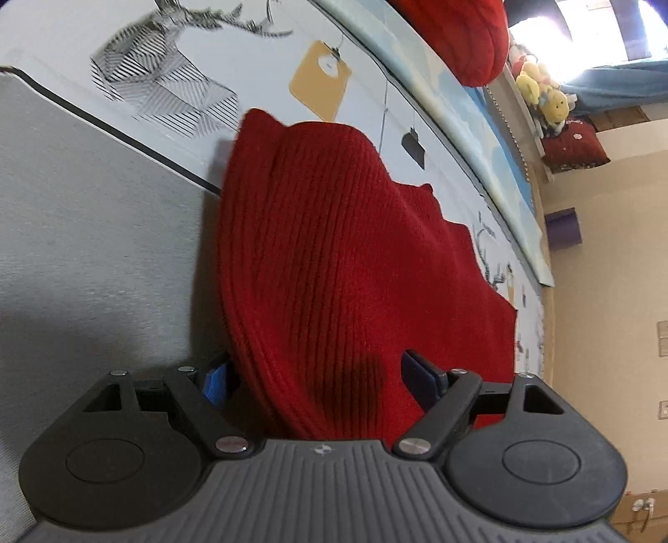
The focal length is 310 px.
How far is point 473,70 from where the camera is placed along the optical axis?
552 mm

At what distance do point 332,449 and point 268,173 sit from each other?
0.139m

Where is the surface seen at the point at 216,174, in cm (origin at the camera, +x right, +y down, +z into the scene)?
(-6.9, -6.7, 18.0)

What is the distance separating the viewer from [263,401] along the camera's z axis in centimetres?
12.8

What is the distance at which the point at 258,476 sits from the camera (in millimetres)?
51

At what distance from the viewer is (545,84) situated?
954mm

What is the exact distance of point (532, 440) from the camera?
54 mm

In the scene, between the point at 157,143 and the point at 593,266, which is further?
the point at 593,266

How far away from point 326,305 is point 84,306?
0.408ft

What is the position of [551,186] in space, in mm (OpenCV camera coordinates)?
(1210, -501, 1295)

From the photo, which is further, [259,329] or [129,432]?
[259,329]

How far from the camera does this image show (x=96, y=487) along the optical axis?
0.124 ft

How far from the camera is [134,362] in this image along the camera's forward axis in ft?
0.436

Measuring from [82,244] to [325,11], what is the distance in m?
0.395

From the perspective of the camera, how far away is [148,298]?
0.144 meters

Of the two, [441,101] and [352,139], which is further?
[441,101]

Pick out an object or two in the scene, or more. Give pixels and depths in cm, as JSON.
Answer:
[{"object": "bed sheet", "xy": [105, 267], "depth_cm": 12.8}, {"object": "red knit", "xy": [342, 258], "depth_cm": 16.6}]

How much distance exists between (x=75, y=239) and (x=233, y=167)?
90mm
